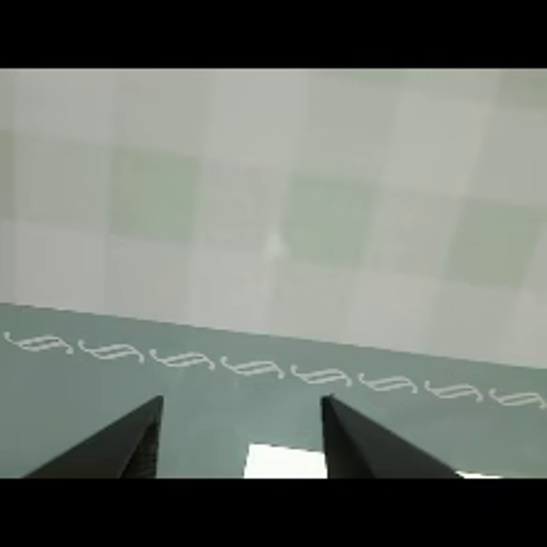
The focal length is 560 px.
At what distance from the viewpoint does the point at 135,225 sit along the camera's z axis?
25.9 cm

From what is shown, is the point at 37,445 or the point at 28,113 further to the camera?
the point at 37,445

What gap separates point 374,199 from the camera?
0.847ft

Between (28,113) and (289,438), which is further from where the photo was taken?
(289,438)

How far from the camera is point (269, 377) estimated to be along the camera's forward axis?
29.0 cm

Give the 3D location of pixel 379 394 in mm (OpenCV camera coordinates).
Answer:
(75, 47, 295)

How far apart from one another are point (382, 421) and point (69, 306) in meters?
0.17

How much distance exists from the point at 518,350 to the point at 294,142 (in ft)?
0.52

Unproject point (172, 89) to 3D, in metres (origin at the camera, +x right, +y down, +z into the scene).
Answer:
(-0.028, -0.092, 0.239)

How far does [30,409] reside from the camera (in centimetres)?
29.2

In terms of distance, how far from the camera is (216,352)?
0.932 ft

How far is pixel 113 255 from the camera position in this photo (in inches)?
10.40

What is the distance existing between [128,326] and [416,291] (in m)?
0.14

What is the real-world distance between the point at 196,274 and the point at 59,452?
4.95 inches

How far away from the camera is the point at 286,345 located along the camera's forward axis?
0.28m

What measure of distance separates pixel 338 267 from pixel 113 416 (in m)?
0.14

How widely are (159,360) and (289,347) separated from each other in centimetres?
6.6

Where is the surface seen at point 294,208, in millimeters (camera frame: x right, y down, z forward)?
(26, -45, 259)

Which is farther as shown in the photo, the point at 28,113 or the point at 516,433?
the point at 516,433

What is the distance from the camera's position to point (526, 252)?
0.27 metres

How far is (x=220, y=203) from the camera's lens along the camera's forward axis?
257mm
